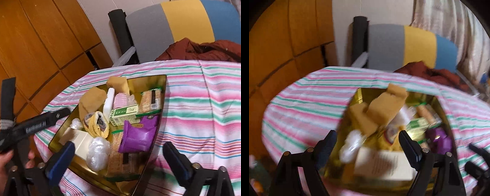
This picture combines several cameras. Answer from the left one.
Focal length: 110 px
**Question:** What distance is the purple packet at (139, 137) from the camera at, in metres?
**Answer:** around 0.160m

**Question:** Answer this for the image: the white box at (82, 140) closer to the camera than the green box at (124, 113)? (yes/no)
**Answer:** yes

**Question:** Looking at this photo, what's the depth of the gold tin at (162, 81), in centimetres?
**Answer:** around 27.8cm

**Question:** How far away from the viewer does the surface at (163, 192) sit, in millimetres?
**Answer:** around 106mm

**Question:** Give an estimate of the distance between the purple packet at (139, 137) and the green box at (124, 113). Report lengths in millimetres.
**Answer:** around 89mm

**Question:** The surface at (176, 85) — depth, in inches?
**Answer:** around 11.2in

